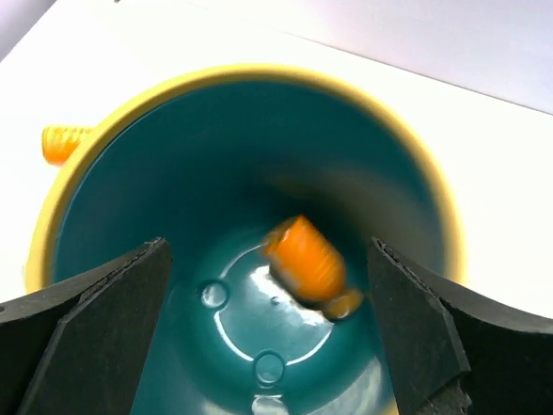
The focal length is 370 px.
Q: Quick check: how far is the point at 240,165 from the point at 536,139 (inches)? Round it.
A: 18 in
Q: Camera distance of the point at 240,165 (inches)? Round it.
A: 13 in
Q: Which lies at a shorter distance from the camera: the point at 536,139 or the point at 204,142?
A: The point at 204,142
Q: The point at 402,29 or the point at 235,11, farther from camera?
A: The point at 235,11
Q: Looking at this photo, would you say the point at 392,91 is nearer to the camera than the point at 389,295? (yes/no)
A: No
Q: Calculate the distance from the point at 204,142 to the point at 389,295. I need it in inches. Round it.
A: 9 in
